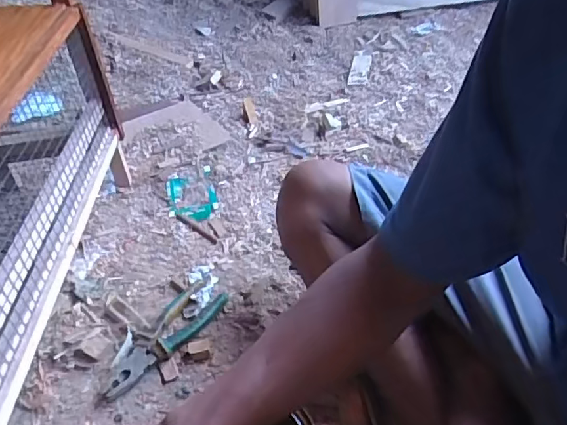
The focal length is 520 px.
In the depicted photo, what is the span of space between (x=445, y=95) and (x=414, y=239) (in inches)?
31.88

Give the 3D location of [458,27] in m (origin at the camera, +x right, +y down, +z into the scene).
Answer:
(0.449, -0.474, 1.335)

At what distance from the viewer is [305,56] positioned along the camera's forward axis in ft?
4.14

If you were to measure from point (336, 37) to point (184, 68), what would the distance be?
400 mm

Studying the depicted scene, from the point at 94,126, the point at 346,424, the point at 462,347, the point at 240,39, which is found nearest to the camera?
the point at 462,347

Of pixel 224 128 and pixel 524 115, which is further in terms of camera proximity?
pixel 224 128

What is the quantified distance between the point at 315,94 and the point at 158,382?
2.360 ft

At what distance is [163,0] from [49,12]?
818 millimetres

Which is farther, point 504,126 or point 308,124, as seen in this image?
point 308,124

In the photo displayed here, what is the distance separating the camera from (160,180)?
0.92 m

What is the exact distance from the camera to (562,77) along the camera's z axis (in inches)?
11.52

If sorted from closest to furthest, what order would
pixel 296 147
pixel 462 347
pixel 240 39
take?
pixel 462 347
pixel 296 147
pixel 240 39

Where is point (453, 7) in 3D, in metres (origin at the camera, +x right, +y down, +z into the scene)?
(0.460, -0.556, 1.409)

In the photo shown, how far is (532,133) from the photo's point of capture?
12.09 inches

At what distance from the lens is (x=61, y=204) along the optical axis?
64.9 cm

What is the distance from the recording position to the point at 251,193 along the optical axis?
2.905 ft

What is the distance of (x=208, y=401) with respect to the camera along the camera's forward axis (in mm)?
388

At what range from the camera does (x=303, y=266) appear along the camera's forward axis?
0.60 meters

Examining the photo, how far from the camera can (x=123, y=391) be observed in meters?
0.61

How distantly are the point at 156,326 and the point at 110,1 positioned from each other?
1.09 metres

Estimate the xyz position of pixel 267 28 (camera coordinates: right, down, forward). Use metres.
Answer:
(-0.041, -0.469, 1.326)

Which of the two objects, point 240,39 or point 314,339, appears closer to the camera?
point 314,339

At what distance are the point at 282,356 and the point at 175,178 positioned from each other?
1.925 ft
